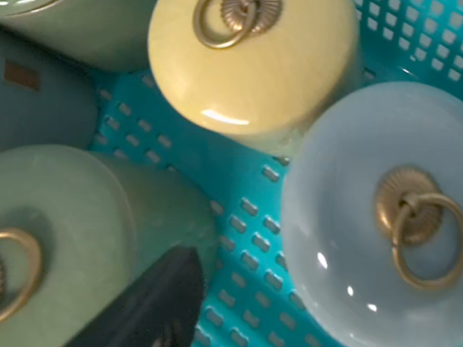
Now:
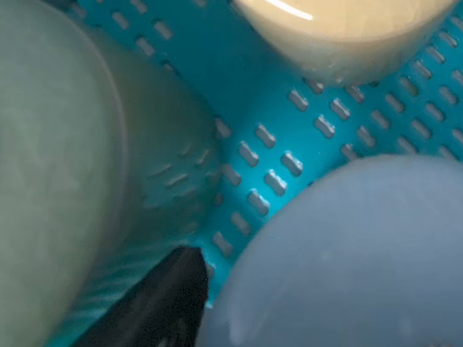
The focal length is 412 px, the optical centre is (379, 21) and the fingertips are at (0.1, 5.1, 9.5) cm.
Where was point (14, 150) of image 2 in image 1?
[68, 242]
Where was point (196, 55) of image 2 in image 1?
[192, 154]
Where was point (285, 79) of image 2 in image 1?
[258, 160]
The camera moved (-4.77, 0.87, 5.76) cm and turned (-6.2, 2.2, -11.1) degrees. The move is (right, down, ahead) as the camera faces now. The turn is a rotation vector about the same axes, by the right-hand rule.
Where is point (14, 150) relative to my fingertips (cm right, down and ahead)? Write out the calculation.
Match in image 1: (68, 242)
Lens distortion: small, but non-square pixels can throw off triangulation
Depth by eye ≈ 7.8 cm
Right of the camera ≈ -7.0 cm
Down from the camera ≈ 2.3 cm
Offset = (right, down, depth) − fingertips = (-7.0, 2.3, 7.8) − (0.1, 5.1, 9.5) = (-7.1, -2.8, -1.7) cm
Would closing now pinch that exact spot? no
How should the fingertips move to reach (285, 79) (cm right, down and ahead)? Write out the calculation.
Match in image 1: (258, 160)
Lens distortion: small
Without the rotation = (258, 160) rotated by (6.2, -2.2, 11.1) degrees = (224, 87)
Shift in x = 224 − 285 = -61 px
Pixels from centre = 224 − 379 = -155 px
Depth = (focal length × move right − pixels from centre × move ahead) / shift = (412 × (-4.77) − (-155) × 5.76) / (-61) = (-1965.24 − (-892.8)) / (-61) = -1072.44 / (-61) = 17.6 cm
Right of the camera ≈ -4.0 cm
Down from the camera ≈ 2.3 cm
Offset = (right, down, depth) − fingertips = (-4.0, 2.3, 17.6) − (0.1, 5.1, 9.5) = (-4.1, -2.8, 8.1) cm
Would closing now pinch that exact spot? no
